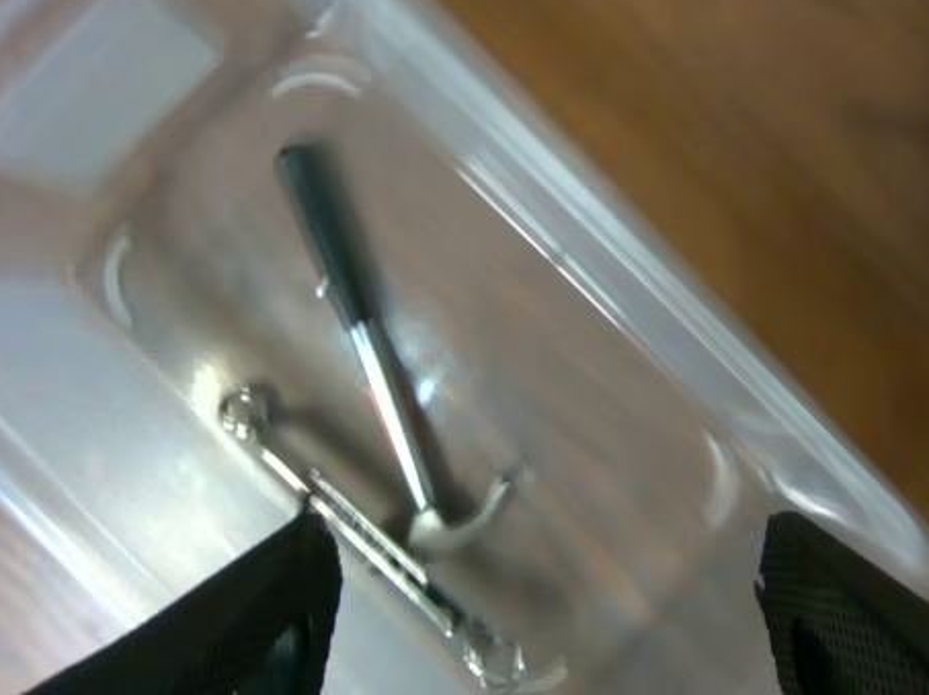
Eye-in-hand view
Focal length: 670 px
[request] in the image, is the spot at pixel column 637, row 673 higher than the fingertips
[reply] no
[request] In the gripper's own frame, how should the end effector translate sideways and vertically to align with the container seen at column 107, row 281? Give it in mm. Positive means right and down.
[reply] [-193, 32]
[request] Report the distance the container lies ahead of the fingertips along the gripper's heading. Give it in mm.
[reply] 197
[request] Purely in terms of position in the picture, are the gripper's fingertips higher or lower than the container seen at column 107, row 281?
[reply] lower
